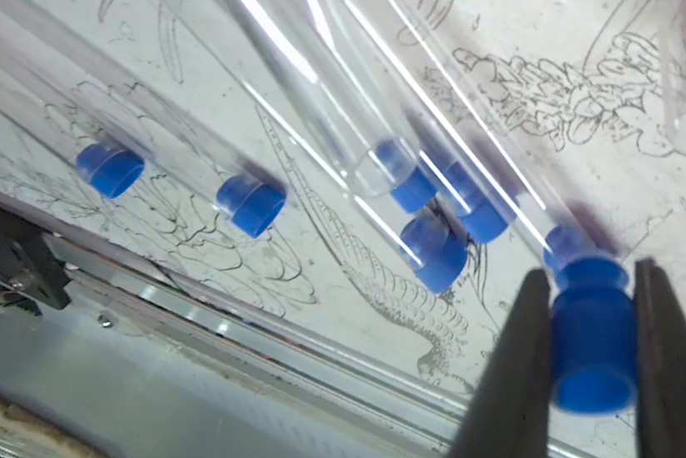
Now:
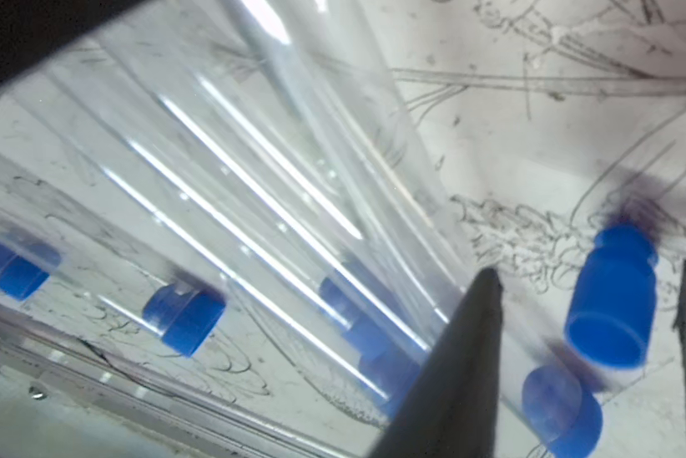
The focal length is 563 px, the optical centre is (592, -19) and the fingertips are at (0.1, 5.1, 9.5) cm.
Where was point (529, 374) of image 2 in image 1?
[549, 234]
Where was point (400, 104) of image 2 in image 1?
out of view
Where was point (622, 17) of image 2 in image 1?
out of view
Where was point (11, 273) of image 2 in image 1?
[104, 173]
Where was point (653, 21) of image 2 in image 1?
out of view
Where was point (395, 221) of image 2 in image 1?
[439, 82]
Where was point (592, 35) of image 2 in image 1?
out of view
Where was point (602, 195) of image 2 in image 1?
[608, 40]
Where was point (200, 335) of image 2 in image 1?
[262, 221]
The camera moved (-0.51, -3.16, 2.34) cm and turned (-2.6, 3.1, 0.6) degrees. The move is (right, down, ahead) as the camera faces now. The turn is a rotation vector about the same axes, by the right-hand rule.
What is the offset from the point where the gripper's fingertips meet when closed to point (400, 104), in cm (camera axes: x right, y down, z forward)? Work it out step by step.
Match in image 1: out of view, so can't triangulate
Depth ≈ 11.1 cm
Right of the camera = (x - centre x) * depth / focal length = (400 - 592) * 11.1 / 563 = -3.8 cm
Down from the camera = (y - centre y) * depth / focal length = (104 - (-19)) * 11.1 / 563 = 2.4 cm
Offset = (right, down, depth) - fingertips = (-3.8, 2.4, 11.1) - (0.1, 5.1, 9.5) = (-3.9, -2.7, 1.6) cm
Would the fingertips close on that exact spot? no
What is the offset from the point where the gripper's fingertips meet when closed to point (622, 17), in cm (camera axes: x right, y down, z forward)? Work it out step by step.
Match in image 1: out of view, so can't triangulate
Depth ≈ 8.6 cm
Right of the camera = (x - centre x) * depth / focal length = (622 - 592) * 8.6 / 563 = 0.5 cm
Down from the camera = (y - centre y) * depth / focal length = (17 - (-19)) * 8.6 / 563 = 0.5 cm
Offset = (right, down, depth) - fingertips = (0.5, 0.5, 8.6) - (0.1, 5.1, 9.5) = (0.4, -4.6, -0.9) cm
Would the fingertips close on that exact spot? no
